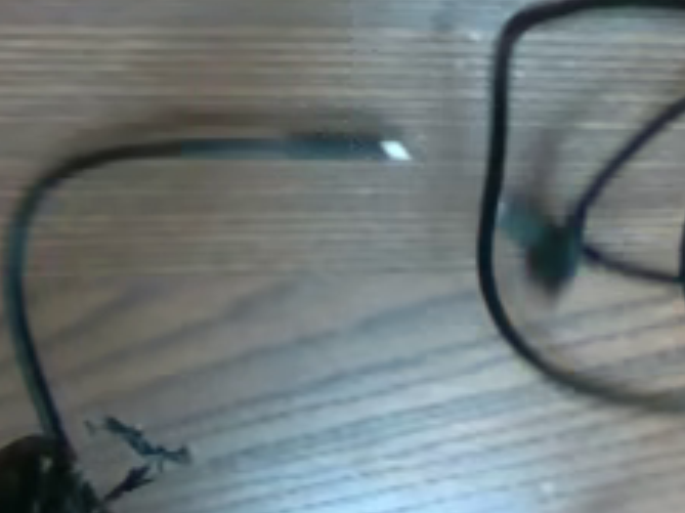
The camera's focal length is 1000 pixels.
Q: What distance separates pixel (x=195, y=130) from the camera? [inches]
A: 13.0
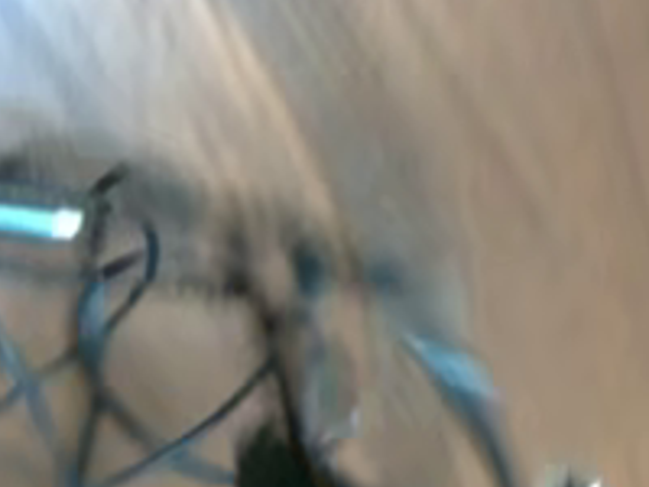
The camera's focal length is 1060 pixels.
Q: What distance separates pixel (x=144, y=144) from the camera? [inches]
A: 18.8
